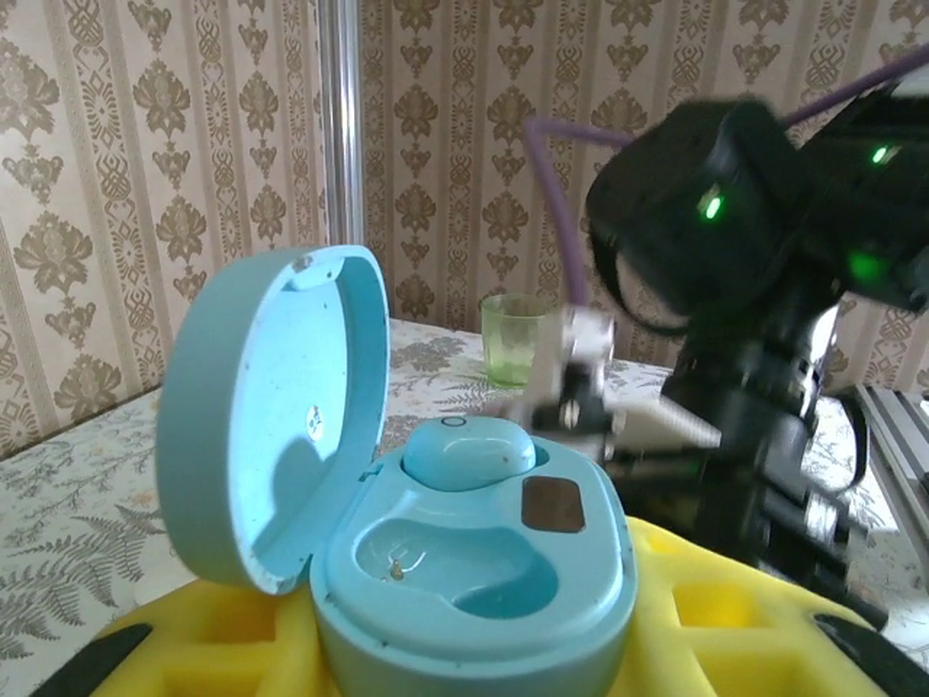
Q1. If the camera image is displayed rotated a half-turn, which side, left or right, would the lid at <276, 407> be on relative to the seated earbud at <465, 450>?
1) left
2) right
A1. 2

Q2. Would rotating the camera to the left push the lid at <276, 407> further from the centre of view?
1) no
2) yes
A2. 1

